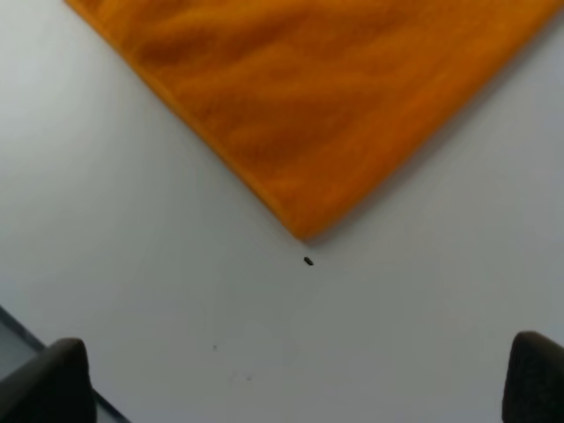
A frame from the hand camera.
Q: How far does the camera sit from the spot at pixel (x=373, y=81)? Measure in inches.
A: 12.7
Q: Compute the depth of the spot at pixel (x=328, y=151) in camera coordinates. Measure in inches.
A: 12.6
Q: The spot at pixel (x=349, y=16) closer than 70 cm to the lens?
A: yes
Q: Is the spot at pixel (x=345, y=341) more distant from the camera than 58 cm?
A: no
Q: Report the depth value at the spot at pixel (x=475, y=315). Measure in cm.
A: 28.7
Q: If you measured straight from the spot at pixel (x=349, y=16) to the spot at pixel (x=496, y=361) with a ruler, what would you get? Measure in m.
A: 0.219
